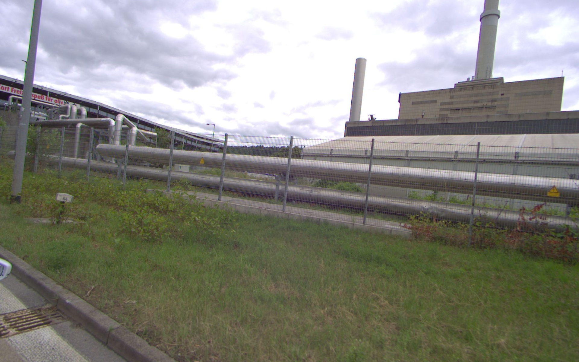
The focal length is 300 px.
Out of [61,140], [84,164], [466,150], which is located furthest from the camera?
[466,150]

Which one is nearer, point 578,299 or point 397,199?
point 578,299

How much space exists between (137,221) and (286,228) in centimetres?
355

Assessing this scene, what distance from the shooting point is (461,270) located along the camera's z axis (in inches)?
215

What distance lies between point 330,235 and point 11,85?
348 feet

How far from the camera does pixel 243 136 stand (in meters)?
10.0

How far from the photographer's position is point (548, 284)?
5133mm

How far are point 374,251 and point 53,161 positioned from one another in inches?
654

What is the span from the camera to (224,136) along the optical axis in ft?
34.0

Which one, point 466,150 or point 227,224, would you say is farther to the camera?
point 466,150

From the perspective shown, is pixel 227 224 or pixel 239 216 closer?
pixel 227 224

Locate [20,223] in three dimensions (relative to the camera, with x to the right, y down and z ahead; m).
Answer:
(-5.21, 0.63, 5.73)

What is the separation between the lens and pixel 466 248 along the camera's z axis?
7022 millimetres

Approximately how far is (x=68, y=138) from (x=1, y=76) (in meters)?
86.1

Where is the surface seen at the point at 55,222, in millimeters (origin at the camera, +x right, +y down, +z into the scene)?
(-4514, 608, 5703)

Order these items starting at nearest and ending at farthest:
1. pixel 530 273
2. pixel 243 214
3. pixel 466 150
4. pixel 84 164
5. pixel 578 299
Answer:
pixel 578 299, pixel 530 273, pixel 243 214, pixel 84 164, pixel 466 150

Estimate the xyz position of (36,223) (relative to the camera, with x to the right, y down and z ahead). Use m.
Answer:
(-5.17, 0.68, 6.06)

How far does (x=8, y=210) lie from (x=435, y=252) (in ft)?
30.6

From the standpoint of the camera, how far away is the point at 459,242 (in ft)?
23.6

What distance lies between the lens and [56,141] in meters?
16.6

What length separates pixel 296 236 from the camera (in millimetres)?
7191

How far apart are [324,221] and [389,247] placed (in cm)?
220

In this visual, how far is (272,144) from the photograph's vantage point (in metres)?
9.58
